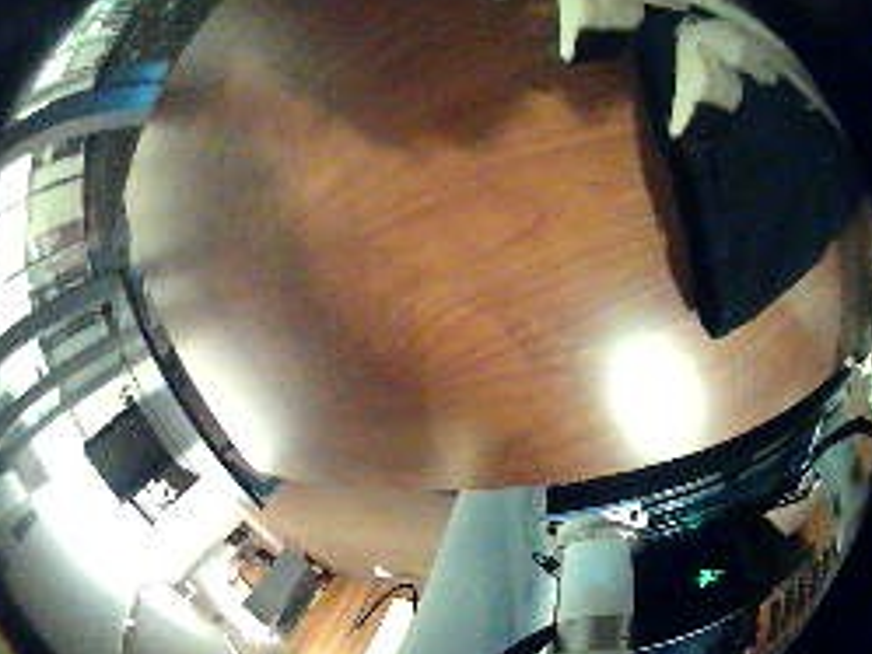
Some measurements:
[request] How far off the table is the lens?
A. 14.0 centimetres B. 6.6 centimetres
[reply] A
